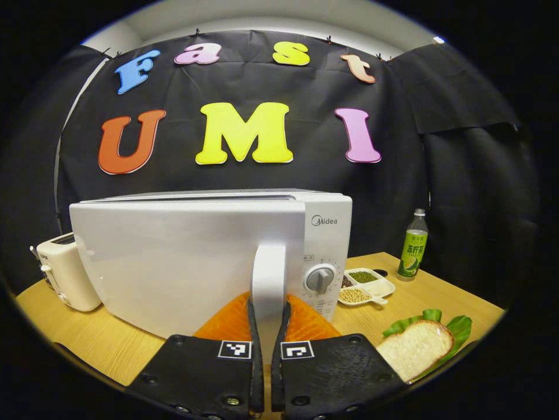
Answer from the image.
Q1. Distance between the surface at (237, 172) and the surface at (262, 95) please
Say it as you would aloud.
A1. Three hundred sixty-six millimetres

Q2. Depth of the surface at (237, 172) from the viewer? Say it as you would aloud.
A2. Five hundred eighty-six millimetres

Q3. Give me the direct distance from the surface at (144, 310) to the surface at (286, 91). Say it as you would aloud.
A3. Eight hundred twenty-nine millimetres

Q4. What depth does the camera see the surface at (144, 310) at? Say it as you would aloud.
A4. One hundred forty-three millimetres

Q5. In this image, which is closer: the surface at (262, 95) or the surface at (297, 238)?
A5. The surface at (297, 238)

